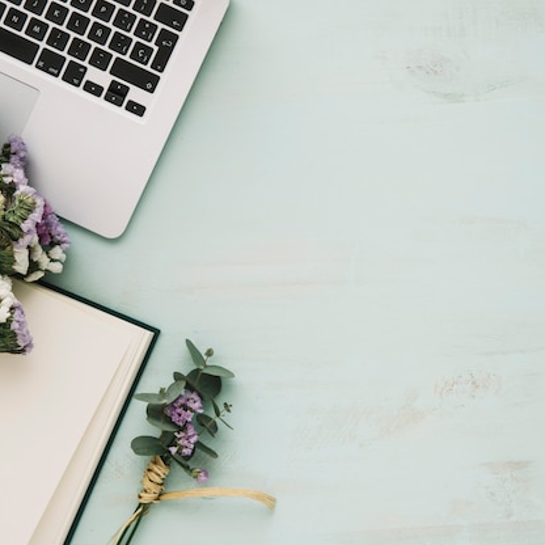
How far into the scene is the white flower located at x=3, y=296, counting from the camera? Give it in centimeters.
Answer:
101.0 cm
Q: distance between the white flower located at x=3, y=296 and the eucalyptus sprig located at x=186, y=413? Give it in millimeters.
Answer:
184 mm
